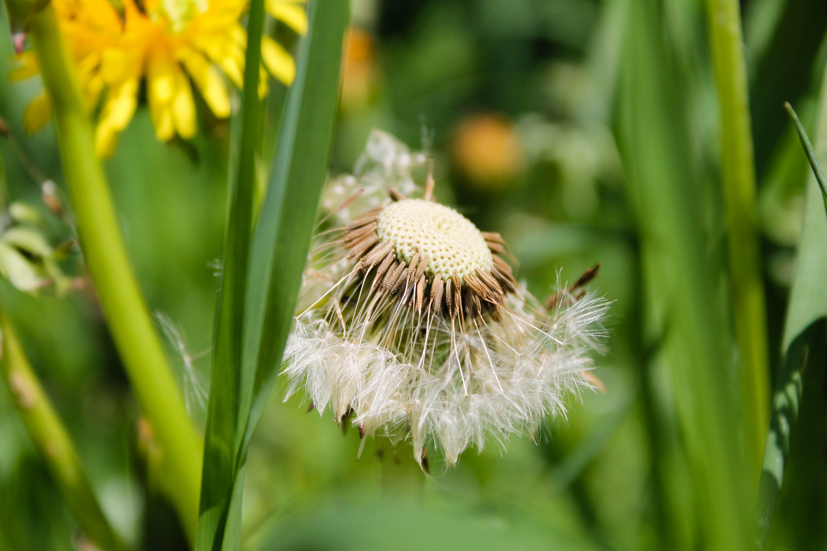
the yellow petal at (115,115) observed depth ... 8.9 cm.
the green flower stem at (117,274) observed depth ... 8.0 cm.
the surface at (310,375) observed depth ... 7.9 cm.
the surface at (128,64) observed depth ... 9.2 cm.
